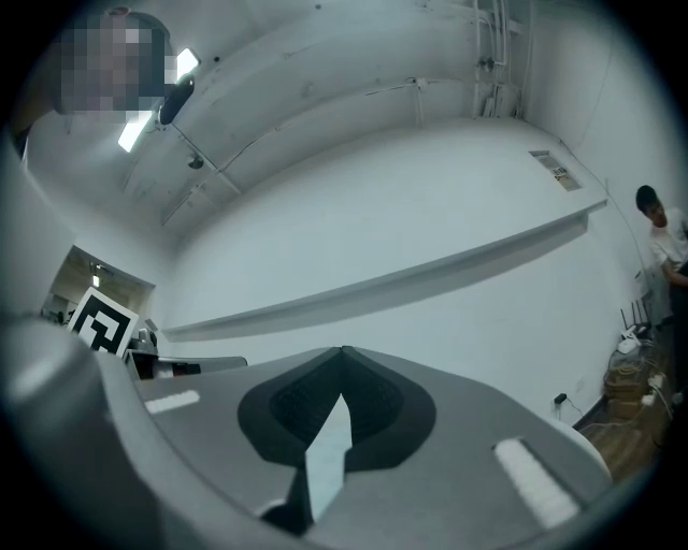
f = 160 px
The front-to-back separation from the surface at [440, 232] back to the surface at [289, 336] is 8.4 inches.
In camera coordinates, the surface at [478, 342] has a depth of 27.2 inches.
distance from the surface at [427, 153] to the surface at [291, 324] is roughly 68.3 inches
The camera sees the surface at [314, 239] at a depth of 42.9 inches.
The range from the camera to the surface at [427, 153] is 43.1 inches.
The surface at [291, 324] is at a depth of 42.5 inches.
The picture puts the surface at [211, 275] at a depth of 53.4 inches.
